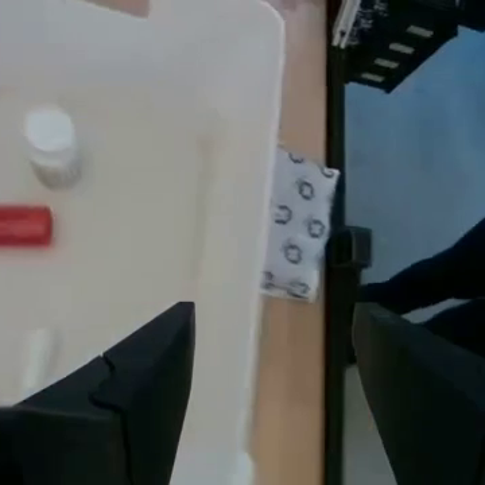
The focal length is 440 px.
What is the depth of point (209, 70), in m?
0.43
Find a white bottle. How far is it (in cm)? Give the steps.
Pixel: (47, 127)
Edge pixels: (29, 151), (78, 142)
Span in pixels = sqrt((78 - 29)^2 + (151 - 142)^2) = 50 px
Actual span ≈ 4.5 cm
Distance from the camera = focal length * actual span / span in pixels = 440 * 4.5 / 50 = 39.6 cm
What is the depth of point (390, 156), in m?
1.60
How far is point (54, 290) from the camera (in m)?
0.45
